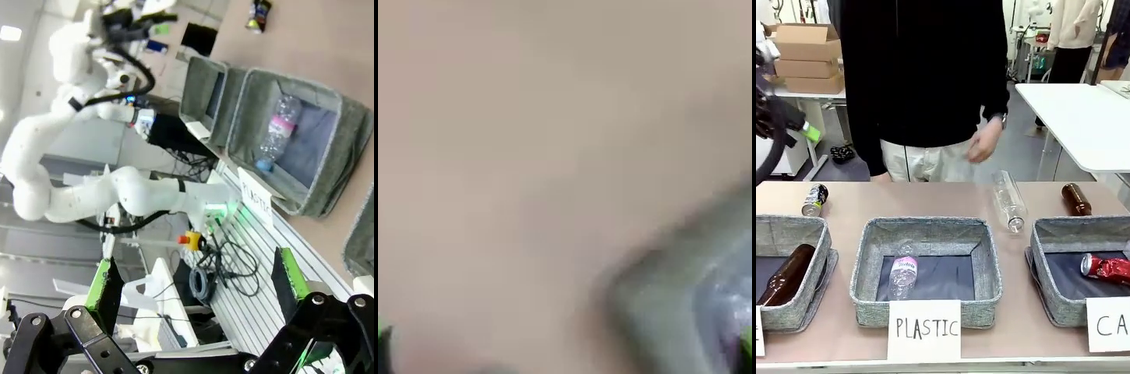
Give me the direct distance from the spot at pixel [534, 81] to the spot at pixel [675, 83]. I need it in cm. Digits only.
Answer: 12.2
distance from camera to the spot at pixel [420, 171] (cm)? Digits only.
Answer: 41.6
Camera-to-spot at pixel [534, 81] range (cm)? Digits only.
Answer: 45.9
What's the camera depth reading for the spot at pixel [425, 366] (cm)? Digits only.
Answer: 39.2
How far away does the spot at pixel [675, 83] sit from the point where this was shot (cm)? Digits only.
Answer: 50.4
